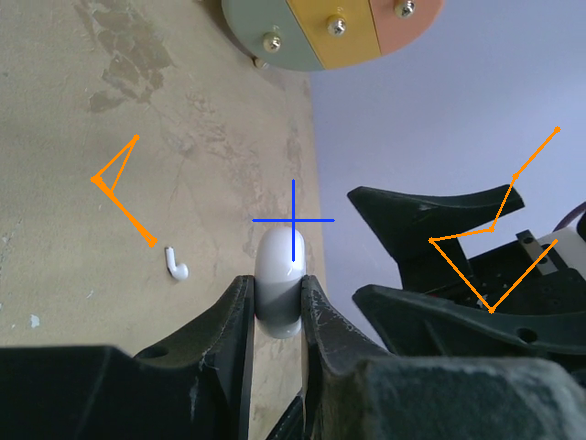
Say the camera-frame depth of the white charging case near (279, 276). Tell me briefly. 5.4 inches.
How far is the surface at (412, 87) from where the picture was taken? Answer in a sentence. Its depth is about 29.3 inches.
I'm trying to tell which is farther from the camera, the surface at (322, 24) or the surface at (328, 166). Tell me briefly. Farther: the surface at (328, 166)
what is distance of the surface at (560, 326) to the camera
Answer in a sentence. The surface at (560, 326) sits about 6.5 inches away.
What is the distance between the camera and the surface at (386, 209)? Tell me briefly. Somewhere near 10.0 inches.
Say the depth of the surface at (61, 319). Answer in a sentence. Its depth is about 8.4 inches.
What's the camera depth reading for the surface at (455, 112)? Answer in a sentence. It's about 28.4 inches away.
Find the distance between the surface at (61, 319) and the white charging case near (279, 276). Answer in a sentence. That's roughly 6.3 inches.
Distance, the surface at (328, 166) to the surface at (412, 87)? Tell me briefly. Somewhere around 9.5 inches.
